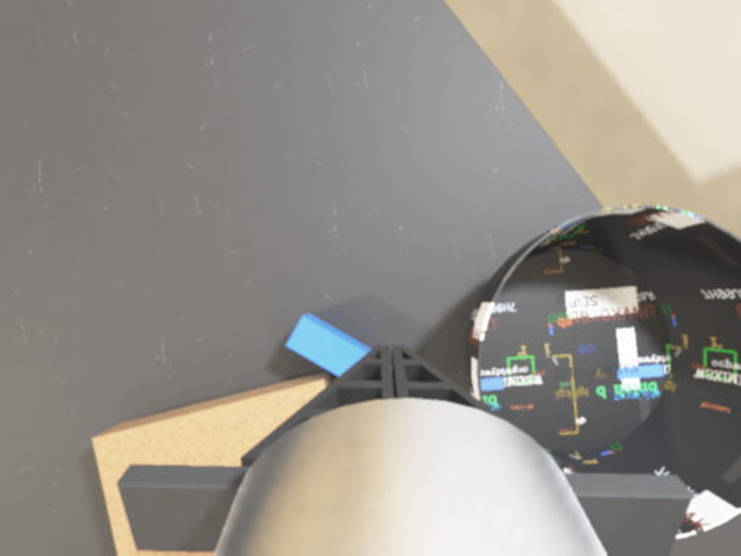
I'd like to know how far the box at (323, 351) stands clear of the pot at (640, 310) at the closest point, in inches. 2.3
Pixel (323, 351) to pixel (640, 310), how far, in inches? 9.0
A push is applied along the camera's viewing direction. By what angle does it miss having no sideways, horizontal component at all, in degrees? 2
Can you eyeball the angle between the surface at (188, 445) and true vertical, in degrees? 90
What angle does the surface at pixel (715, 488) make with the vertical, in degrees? 4
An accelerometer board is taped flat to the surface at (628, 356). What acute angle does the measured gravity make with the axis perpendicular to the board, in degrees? 0
